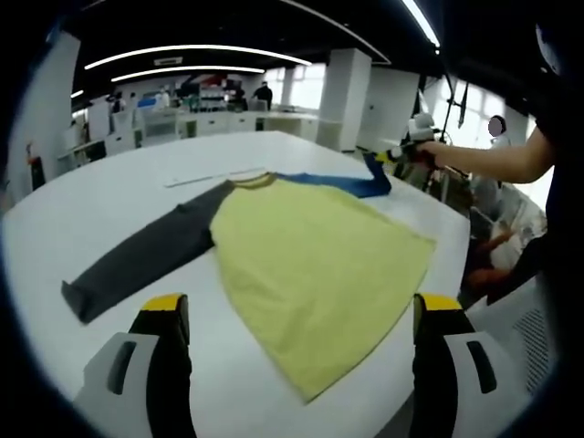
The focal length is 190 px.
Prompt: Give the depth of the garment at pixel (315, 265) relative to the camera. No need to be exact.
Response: Around 26 cm.

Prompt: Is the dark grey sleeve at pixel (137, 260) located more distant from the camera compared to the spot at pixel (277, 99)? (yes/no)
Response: No.

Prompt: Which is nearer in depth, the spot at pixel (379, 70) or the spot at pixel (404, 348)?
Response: The spot at pixel (404, 348), by the look of it.

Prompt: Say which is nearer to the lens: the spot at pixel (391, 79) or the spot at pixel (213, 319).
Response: The spot at pixel (213, 319) sits closer.

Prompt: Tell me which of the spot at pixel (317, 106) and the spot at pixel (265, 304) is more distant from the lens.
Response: It's the spot at pixel (317, 106).

